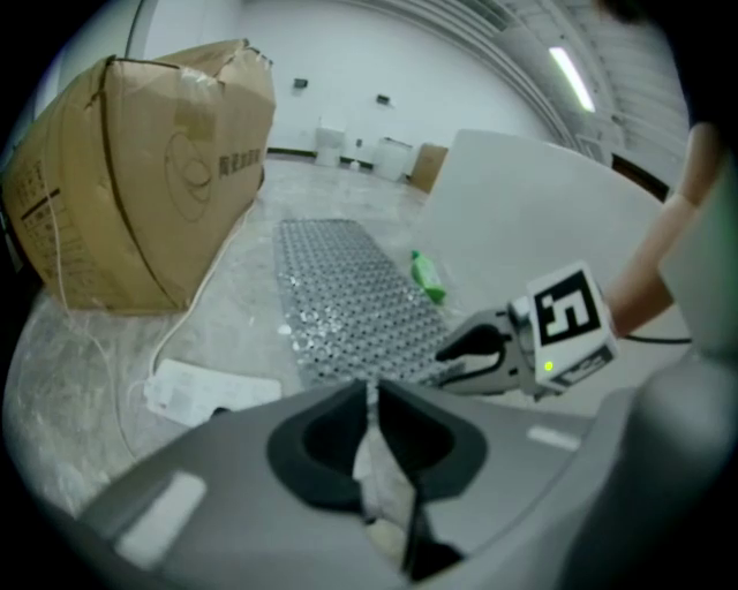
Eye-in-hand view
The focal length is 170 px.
Measured from the camera, the farther of the spot at pixel x=275, y=166 and the spot at pixel x=330, y=317 is the spot at pixel x=275, y=166.
The spot at pixel x=386, y=193 lies at roughly 1341 millimetres from the camera.
Checking the spot at pixel x=490, y=237 against the spot at pixel x=212, y=323, the one with less depth is the spot at pixel x=212, y=323.
The camera sees the spot at pixel x=374, y=338 at a depth of 355 millimetres.
The estimated depth of the spot at pixel x=243, y=287 from the camera is 352 millimetres.
A straight line from the spot at pixel x=212, y=323 to the spot at pixel x=386, y=193 would be 1480 millimetres long.
